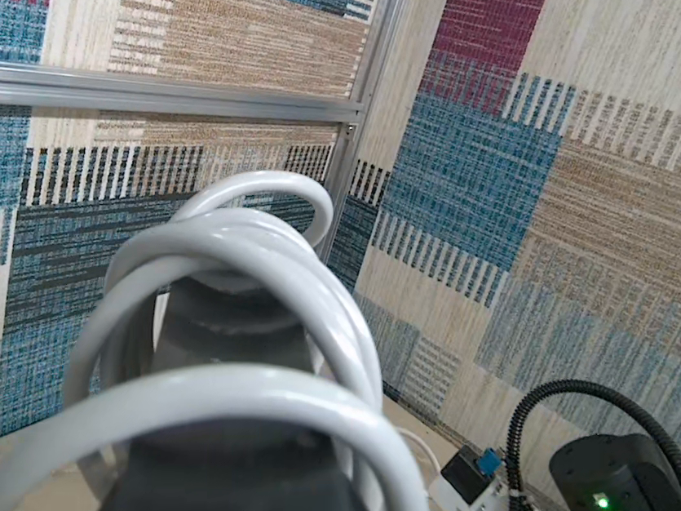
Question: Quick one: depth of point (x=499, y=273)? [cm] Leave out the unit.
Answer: 84.9

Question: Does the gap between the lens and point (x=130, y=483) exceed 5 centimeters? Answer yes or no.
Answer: Yes

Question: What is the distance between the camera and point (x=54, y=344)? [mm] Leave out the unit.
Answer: 591

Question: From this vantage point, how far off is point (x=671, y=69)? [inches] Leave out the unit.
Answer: 27.7

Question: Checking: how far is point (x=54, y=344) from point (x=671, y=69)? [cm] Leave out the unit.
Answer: 77.3

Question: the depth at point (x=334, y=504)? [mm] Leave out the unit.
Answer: 78

